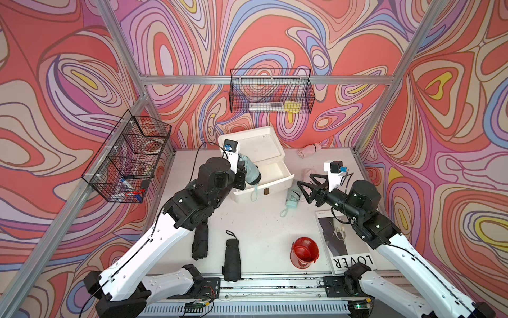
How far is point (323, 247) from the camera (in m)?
0.85
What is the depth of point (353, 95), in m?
1.01
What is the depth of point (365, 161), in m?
1.19
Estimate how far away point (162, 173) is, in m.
1.16
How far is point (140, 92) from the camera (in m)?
0.93
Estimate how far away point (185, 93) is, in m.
0.98
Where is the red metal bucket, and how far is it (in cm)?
(305, 251), 83.3 cm
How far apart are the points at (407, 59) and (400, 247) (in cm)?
80.9
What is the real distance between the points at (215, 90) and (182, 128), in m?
0.33
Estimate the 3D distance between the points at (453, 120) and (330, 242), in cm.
61.3
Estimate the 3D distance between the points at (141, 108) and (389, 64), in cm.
114.8
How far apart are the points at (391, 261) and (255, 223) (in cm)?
55.2
